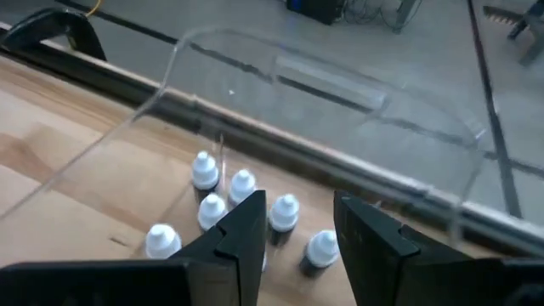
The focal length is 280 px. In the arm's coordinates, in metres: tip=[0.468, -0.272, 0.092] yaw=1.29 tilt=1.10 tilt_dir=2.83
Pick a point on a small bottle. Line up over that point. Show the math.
Small bottle: at (320, 257)
Spot straight below the gripper: (283, 280)
Offset right in the picture ≈ 0.019 m
Offset up in the picture ≈ 0.003 m
Picture right, in the arm's axes = (cos(yaw), sin(yaw)) = (cos(1.29), sin(1.29)) = (0.277, 0.961)
Picture up, in the arm's axes = (-sin(yaw), cos(yaw)) = (-0.961, 0.277)
Move = offset right × picture right + offset up × picture up = 0.019 × (0.277, 0.961) + 0.003 × (-0.961, 0.277) = (0.002, 0.019) m
Goal = tip + move = (0.468, -0.272) + (0.002, 0.019) = (0.470, -0.253) m
Distance to move = √(0.002² + 0.019²) = 0.019 m
Lined up to begin with (within 0.02 m)? 0.019 < 0.02, so yes
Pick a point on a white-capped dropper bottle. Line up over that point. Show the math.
White-capped dropper bottle: at (212, 209)
Spot straight below the gripper: (283, 280)
Offset right in the picture ≈ -0.045 m
Offset up in the picture ≈ 0.025 m
Picture right, in the arm's axes = (cos(yaw), sin(yaw)) = (cos(1.29), sin(1.29)) = (0.277, 0.961)
Picture up, in the arm's axes = (-sin(yaw), cos(yaw)) = (-0.961, 0.277)
Move = offset right × picture right + offset up × picture up = -0.045 × (0.277, 0.961) + 0.025 × (-0.961, 0.277) = (-0.036, -0.036) m
Goal = tip + move = (0.468, -0.272) + (-0.036, -0.036) = (0.432, -0.308) m
Distance to move = √((-0.036)² + (-0.036)²) = 0.051 m
Lined up to begin with (within 0.02 m)? 0.051 ≥ 0.02, so no
